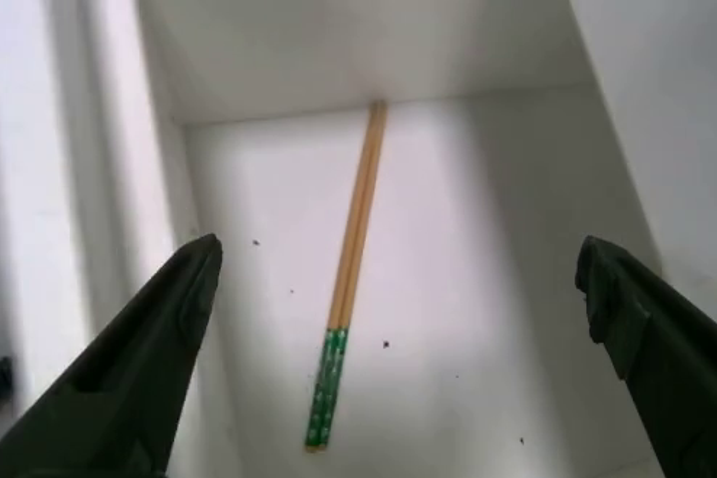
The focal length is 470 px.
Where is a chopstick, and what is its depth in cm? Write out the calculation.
Position in the image: (360, 208)
Endpoints: (315, 450), (377, 101)
Apparent size = √((377 − 315)² + (450 − 101)²) = 354 px
Actual size ≈ 22.6 cm
Distance from the camera = focal length × actual size ÷ apparent size = 470 × 22.6 ÷ 354 = 30.0 cm
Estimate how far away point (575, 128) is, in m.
0.339
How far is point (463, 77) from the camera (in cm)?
31.0
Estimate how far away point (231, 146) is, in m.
0.304
